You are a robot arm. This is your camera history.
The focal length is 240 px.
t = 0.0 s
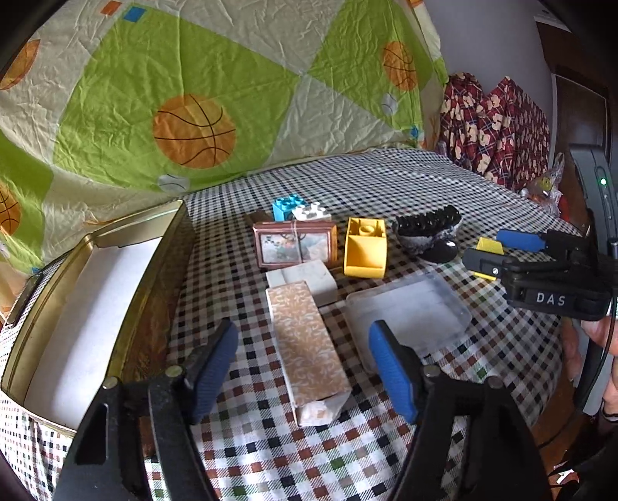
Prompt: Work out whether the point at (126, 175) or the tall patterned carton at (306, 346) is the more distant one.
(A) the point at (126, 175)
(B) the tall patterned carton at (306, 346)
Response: (A)

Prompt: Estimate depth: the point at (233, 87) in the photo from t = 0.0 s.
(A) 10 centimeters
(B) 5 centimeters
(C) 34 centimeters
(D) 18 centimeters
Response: (C)

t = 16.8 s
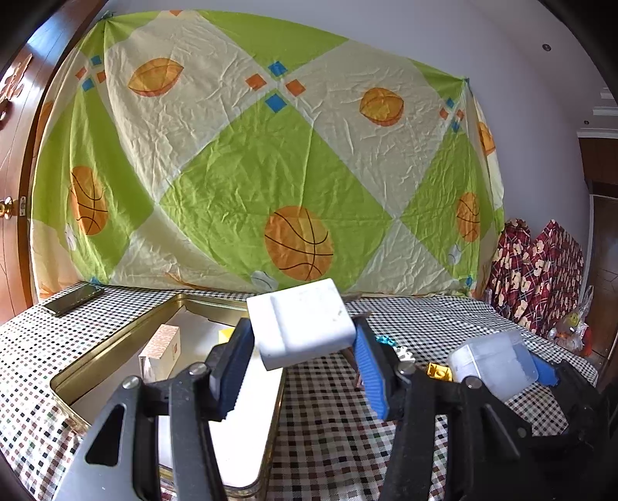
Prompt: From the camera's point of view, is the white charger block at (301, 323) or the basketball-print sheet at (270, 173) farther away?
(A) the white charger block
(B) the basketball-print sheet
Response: (B)

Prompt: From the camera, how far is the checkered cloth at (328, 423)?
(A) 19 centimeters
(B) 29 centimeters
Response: (A)

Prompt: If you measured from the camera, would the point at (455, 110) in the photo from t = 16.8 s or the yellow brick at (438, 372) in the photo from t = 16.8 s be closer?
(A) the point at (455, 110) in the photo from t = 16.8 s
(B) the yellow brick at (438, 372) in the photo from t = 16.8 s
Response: (B)

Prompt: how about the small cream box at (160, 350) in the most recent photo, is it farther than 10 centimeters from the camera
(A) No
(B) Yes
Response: (B)

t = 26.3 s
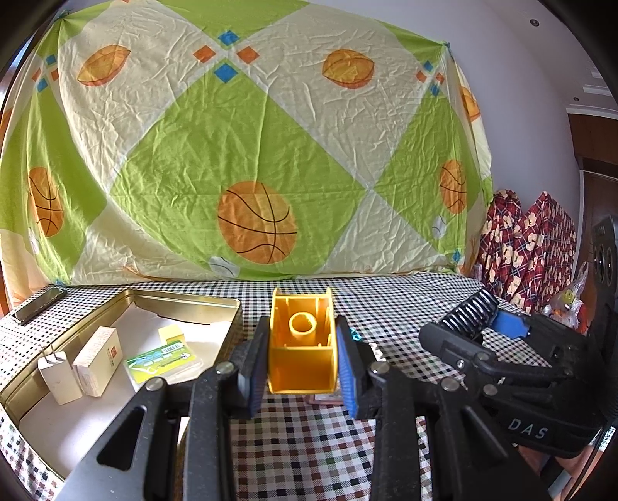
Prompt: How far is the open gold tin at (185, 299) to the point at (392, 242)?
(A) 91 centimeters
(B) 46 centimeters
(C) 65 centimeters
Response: (B)

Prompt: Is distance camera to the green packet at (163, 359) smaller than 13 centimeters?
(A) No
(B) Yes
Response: (A)

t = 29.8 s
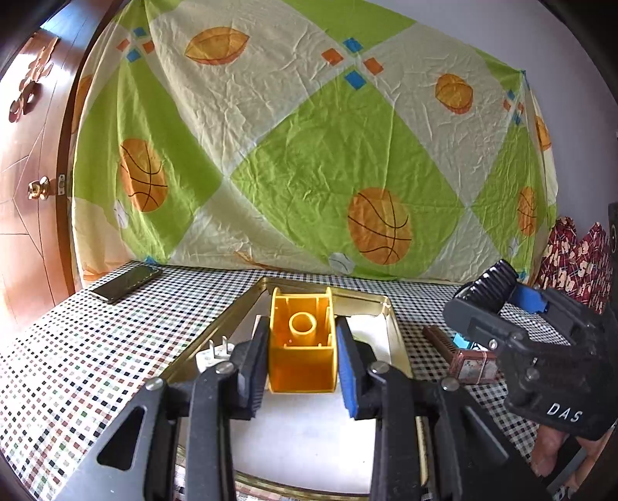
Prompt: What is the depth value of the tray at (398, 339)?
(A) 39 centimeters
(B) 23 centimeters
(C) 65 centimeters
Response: (B)

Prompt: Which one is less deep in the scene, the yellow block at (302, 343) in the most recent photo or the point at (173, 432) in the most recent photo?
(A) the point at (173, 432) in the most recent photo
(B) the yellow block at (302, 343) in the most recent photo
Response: (A)

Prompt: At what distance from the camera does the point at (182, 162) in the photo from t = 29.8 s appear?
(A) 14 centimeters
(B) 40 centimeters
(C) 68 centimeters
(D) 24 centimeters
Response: (B)

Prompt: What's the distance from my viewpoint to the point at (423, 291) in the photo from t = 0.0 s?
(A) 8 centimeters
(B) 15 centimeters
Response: (B)

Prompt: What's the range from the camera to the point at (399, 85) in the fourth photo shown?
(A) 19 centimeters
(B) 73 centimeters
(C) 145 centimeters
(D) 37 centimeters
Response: (D)

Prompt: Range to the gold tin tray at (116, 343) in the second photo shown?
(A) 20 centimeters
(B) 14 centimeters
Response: (A)

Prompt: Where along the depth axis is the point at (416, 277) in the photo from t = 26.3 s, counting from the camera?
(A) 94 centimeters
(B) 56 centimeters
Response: (B)

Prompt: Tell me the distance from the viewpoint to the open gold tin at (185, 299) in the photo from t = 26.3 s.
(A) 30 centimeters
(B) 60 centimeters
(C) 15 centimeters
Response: (A)

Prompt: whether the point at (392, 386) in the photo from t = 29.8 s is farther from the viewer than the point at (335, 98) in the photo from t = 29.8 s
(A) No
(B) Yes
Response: (A)

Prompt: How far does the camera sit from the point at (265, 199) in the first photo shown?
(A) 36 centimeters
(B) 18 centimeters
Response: (A)

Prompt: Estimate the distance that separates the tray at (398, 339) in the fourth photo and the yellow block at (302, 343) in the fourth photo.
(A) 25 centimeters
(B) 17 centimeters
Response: (B)

